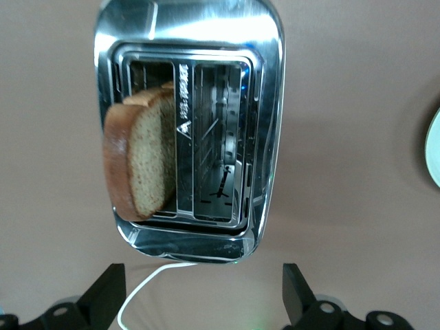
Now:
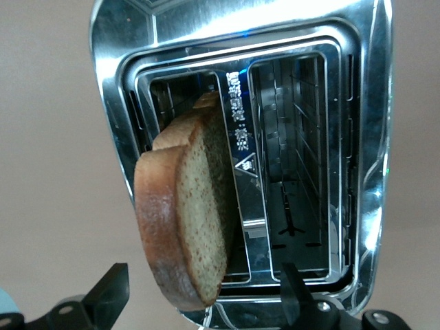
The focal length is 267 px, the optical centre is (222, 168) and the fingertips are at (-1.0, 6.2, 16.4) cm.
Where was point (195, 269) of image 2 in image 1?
[134, 185]
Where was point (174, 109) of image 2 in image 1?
[146, 84]
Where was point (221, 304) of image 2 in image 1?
[153, 232]
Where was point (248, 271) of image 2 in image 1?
[176, 210]
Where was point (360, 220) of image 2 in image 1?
[254, 182]
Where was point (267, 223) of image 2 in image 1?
[194, 174]
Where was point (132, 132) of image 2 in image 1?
[112, 92]
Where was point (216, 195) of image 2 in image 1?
[164, 151]
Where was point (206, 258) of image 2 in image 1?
[145, 185]
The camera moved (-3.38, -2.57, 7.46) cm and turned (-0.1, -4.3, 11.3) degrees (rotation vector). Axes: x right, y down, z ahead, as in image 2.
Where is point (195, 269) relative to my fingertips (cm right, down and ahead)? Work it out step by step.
Match in image 1: (134, 185)
Lens distortion: small
With the camera's turn undone = (134, 185) rotated by (0.1, 4.3, -11.3) degrees = (160, 199)
Parallax in y = 199 - 269 = -70 px
Pixels from centre = 199 - 168 = 31 px
Depth = (focal length * move down - pixels from centre * move ahead) / parallax = (267 * (-2.57) - 31 * 7.46) / (-70) = (-686.19 - 231.26) / (-70) = -917.45 / (-70) = 13.1 cm
Right of the camera = (x - centre x) * depth / focal length = (195 - 222) * 13.1 / 267 = -1.3 cm
Down from the camera = (y - centre y) * depth / focal length = (269 - 168) * 13.1 / 267 = 5.0 cm
From the fingertips = (right, down, depth) - fingertips = (-1.3, 5.0, 13.1) - (-1.0, 6.2, 16.4) = (-0.3, -1.2, -3.3) cm
Between the fingers? maybe
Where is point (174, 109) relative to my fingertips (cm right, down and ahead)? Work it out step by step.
Match in image 1: (146, 84)
Lens distortion: small
With the camera's turn undone = (146, 84) rotated by (0.1, 4.3, -11.3) degrees = (152, 99)
Parallax in x = 152 - 174 = -22 px
Pixels from centre = 152 - 222 = -70 px
Depth = (focal length * move right - pixels from centre * move ahead) / parallax = (267 * (-3.38) - (-70) * 7.46) / (-22) = (-902.46 - (-522.2)) / (-22) = -380.26 / (-22) = 17.3 cm
Right of the camera = (x - centre x) * depth / focal length = (174 - 222) * 17.3 / 267 = -3.1 cm
Down from the camera = (y - centre y) * depth / focal length = (109 - 168) * 17.3 / 267 = -3.8 cm
From the fingertips = (right, down, depth) - fingertips = (-3.1, -3.8, 17.3) - (-1.0, 6.2, 16.4) = (-2.1, -10.0, 0.9) cm
Between the fingers? no
